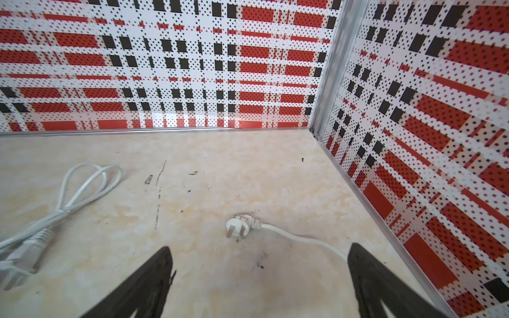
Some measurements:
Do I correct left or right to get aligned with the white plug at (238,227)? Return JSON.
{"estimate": "left"}
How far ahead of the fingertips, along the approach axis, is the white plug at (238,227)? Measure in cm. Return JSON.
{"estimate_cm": 11.5}
